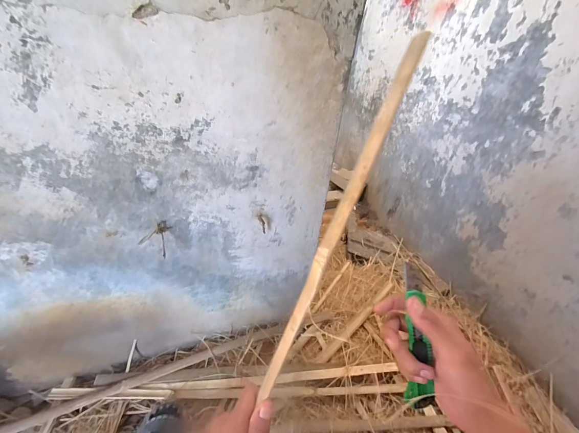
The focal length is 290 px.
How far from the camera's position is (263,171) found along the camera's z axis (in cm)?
70.0

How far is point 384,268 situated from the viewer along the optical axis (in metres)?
1.296

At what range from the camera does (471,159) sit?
112.8cm

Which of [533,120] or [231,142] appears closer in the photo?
[231,142]

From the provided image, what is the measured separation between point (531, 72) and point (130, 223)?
1226 mm

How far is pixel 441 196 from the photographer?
1.281m

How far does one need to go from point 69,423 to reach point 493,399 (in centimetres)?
104.4

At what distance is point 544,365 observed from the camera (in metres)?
0.973

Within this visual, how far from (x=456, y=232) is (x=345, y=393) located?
78.9 centimetres

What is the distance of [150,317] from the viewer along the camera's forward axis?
2.905 ft

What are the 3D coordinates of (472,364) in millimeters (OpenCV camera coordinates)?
(179, 145, 288)

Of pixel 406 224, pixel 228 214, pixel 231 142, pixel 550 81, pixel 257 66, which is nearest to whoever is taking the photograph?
pixel 257 66

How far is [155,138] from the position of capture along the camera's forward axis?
57.8cm

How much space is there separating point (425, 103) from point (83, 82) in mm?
1274

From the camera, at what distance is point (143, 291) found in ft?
2.657

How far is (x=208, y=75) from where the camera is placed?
54.2 cm

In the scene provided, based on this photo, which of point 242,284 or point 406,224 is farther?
point 406,224

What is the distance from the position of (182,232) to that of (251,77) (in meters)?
0.394

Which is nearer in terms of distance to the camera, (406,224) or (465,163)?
(465,163)

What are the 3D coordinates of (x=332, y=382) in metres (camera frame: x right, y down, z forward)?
(0.133, 0.510, 0.904)

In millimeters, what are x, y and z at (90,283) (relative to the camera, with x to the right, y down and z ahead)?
(-496, 166, 732)

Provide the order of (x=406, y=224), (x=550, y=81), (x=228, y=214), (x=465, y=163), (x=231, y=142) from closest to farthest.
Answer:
1. (x=231, y=142)
2. (x=228, y=214)
3. (x=550, y=81)
4. (x=465, y=163)
5. (x=406, y=224)

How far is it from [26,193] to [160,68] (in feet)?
1.161
